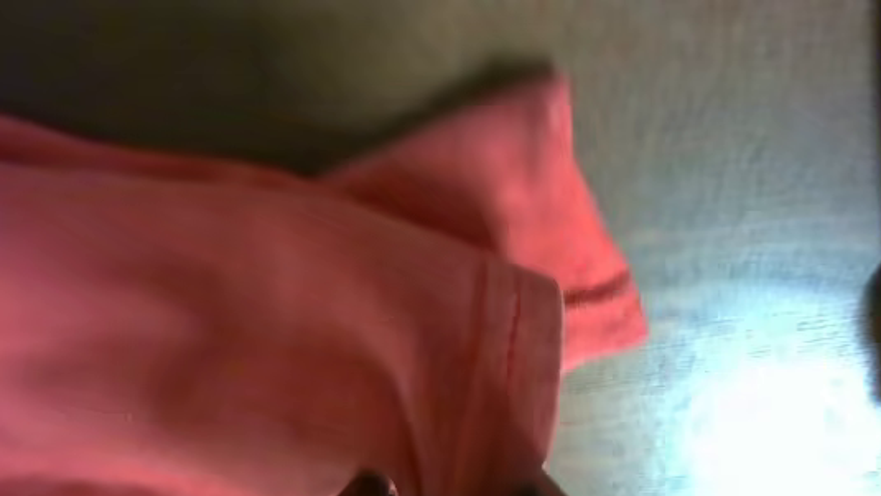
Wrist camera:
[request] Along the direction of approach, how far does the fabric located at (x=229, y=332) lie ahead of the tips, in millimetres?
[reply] 46
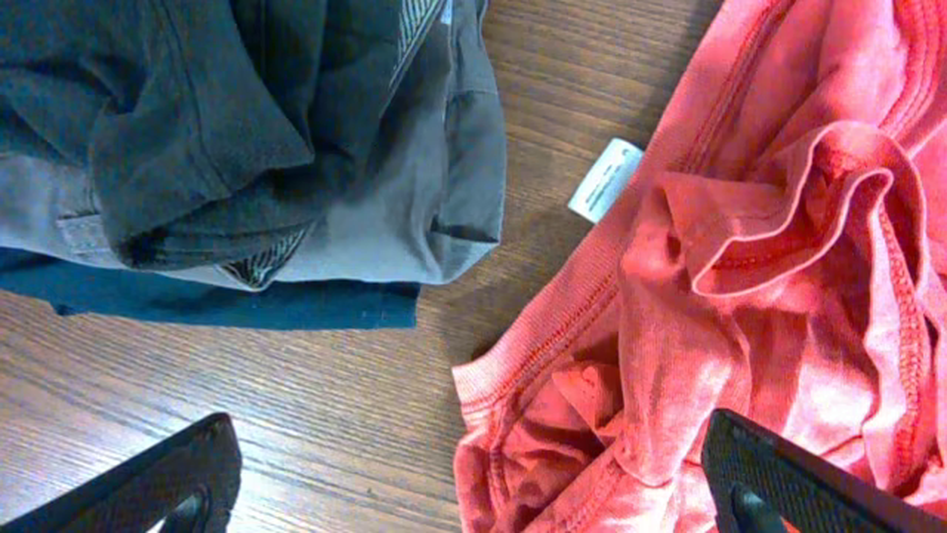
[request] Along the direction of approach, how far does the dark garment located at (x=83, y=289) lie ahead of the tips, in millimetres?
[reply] 94
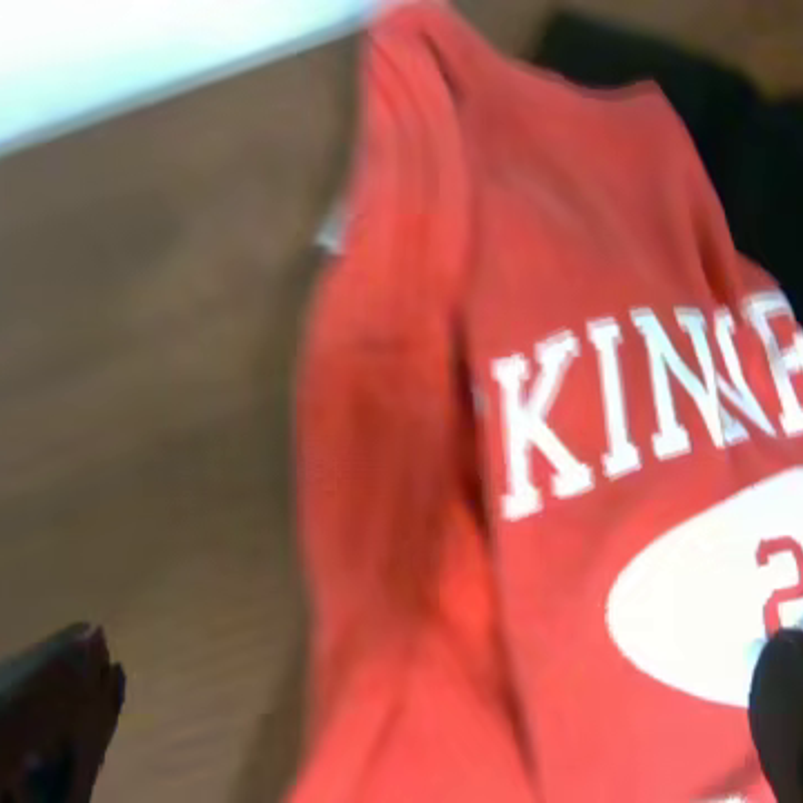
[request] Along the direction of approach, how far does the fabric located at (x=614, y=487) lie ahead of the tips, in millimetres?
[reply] 82
